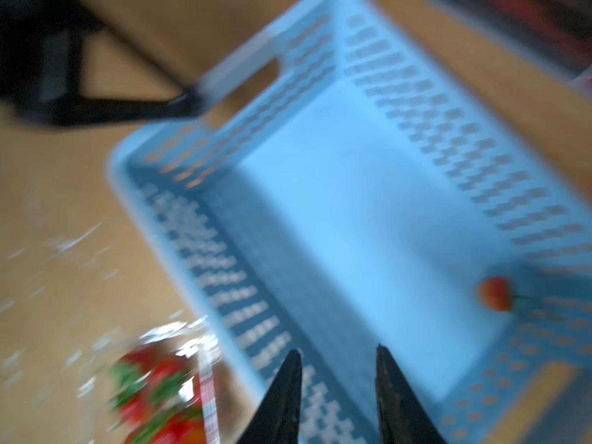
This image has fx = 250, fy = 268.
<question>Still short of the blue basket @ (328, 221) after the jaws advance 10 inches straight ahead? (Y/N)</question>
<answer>N</answer>
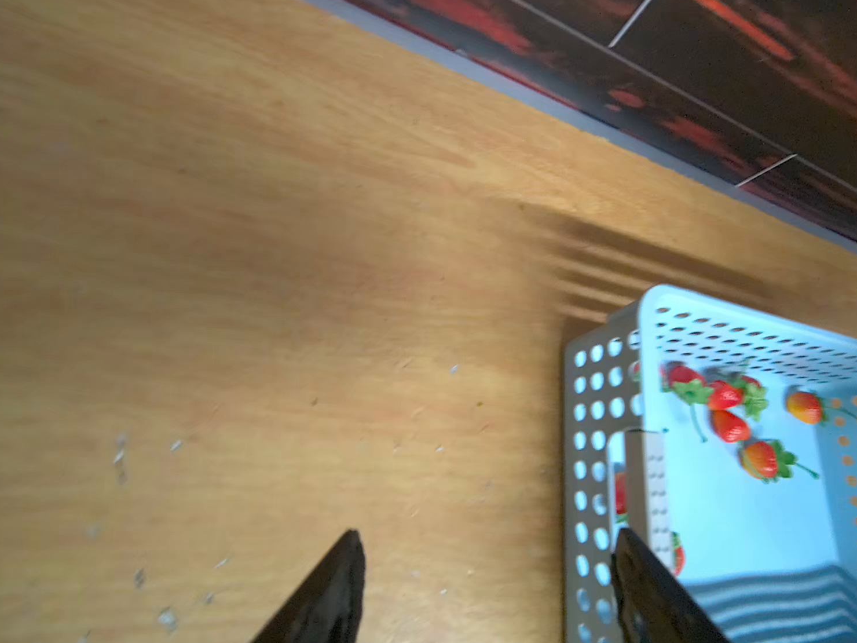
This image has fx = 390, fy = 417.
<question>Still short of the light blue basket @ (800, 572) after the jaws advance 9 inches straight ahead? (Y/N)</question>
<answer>N</answer>
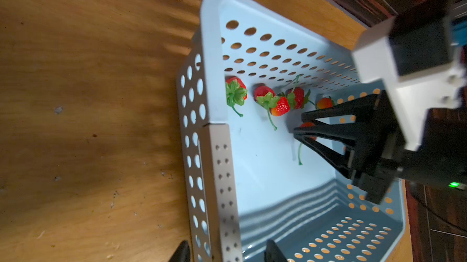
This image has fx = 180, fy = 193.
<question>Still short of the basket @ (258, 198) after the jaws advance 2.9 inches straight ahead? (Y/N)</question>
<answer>Y</answer>
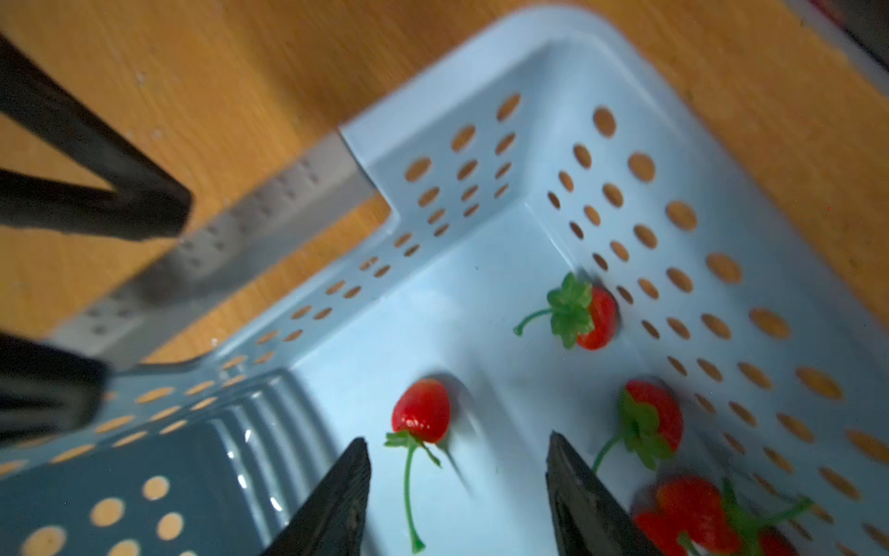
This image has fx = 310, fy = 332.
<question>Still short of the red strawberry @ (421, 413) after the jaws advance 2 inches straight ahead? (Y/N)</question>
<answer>N</answer>
